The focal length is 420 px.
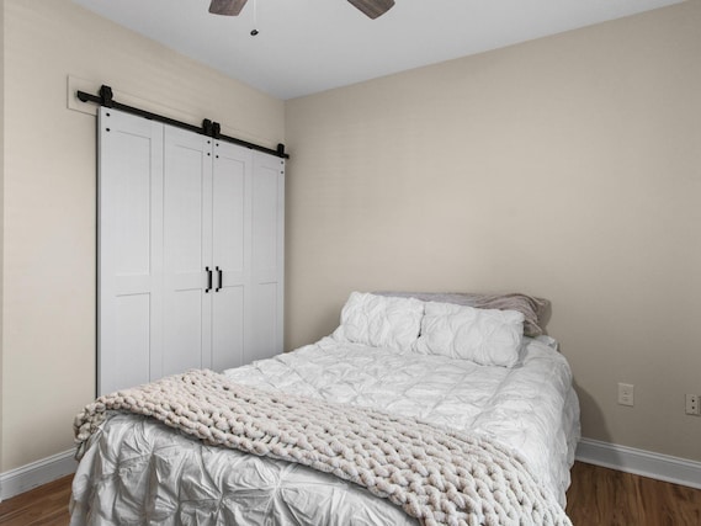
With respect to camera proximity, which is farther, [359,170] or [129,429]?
[359,170]

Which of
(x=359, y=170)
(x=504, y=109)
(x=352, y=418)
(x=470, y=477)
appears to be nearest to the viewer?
(x=470, y=477)

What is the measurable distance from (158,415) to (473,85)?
265cm

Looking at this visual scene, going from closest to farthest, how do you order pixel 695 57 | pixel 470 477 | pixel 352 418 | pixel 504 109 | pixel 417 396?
pixel 470 477 < pixel 352 418 < pixel 417 396 < pixel 695 57 < pixel 504 109

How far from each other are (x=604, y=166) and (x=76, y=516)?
2.98 m

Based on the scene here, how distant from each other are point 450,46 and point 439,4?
47 centimetres

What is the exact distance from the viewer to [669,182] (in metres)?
2.19

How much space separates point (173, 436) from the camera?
138cm

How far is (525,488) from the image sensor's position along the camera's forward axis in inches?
41.7

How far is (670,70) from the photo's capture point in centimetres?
219

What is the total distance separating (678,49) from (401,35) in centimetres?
152

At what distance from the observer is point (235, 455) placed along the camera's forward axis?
1.24m

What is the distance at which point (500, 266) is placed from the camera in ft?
8.88

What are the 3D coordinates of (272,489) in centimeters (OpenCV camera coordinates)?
(-20, 60, 111)

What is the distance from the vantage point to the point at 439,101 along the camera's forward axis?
2.94 metres

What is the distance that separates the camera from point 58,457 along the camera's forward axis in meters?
2.31

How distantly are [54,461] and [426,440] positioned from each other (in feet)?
7.09

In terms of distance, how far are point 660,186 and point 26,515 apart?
3.57 metres

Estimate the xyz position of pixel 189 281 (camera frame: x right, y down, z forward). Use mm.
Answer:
(-1093, 126, 2895)

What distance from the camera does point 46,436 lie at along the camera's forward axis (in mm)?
2268

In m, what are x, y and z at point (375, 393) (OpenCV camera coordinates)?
(0.10, 0.54, 1.73)

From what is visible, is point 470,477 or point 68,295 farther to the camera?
point 68,295

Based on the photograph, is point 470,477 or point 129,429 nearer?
point 470,477
